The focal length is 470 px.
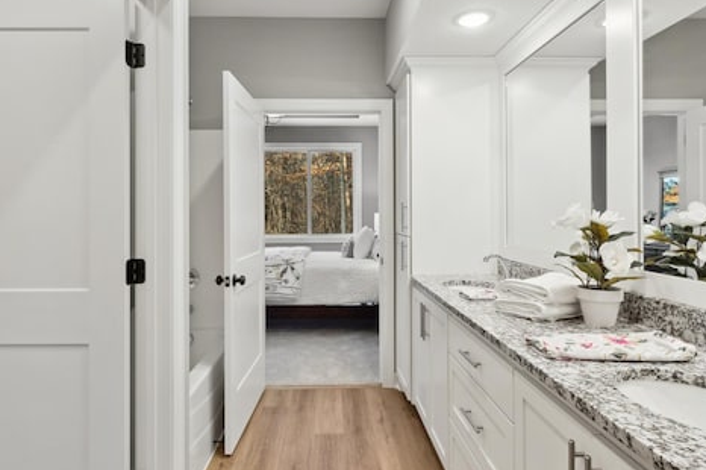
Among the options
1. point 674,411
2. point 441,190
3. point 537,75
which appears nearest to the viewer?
point 674,411

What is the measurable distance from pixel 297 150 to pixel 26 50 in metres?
5.43

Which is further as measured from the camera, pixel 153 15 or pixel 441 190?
pixel 441 190

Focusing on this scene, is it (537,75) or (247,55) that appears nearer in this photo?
(537,75)

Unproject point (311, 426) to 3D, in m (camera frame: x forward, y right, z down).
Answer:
(2.71, -0.24, 1.08)

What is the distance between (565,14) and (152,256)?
1.92 meters

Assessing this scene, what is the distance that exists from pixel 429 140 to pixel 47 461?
2315 millimetres

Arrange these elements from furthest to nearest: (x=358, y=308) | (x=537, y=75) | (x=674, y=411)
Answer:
1. (x=358, y=308)
2. (x=537, y=75)
3. (x=674, y=411)

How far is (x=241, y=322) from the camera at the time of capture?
2.61 meters

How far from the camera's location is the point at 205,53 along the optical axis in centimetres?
322

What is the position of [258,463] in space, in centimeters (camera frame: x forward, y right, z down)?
(235, -47, 111)

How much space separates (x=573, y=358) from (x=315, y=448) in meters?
1.69

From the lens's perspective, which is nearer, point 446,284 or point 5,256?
point 5,256

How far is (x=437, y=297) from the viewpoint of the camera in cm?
217

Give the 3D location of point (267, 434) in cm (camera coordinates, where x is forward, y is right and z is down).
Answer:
(264, -47, 109)

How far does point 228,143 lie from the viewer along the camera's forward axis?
2363 millimetres

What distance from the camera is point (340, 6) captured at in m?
3.06

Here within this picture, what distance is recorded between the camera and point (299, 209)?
7.02 meters

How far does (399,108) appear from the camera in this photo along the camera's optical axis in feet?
10.4

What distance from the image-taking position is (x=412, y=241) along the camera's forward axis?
111 inches

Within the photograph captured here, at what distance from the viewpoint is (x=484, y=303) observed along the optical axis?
198 centimetres

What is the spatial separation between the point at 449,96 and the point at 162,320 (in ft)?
6.71

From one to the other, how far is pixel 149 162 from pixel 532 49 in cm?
188
